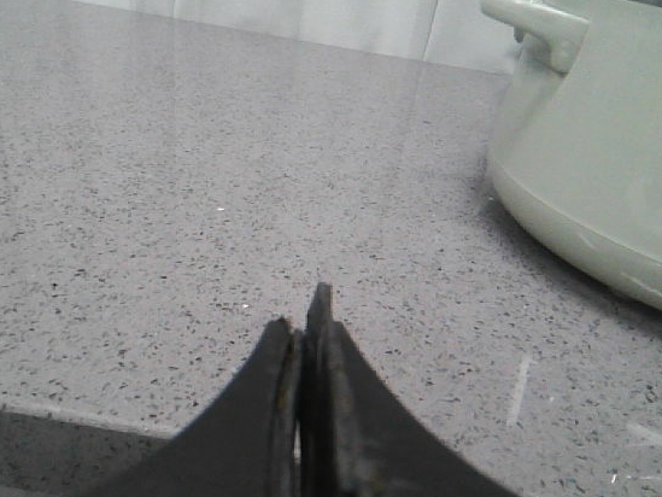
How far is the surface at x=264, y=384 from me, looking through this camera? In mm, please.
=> 93 mm
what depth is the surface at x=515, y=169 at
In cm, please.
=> 31 cm
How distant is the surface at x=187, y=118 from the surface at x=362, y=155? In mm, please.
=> 133 mm
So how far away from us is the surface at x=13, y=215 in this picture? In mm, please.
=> 281 mm
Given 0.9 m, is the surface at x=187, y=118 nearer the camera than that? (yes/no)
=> Yes
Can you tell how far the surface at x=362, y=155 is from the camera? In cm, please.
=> 43 cm
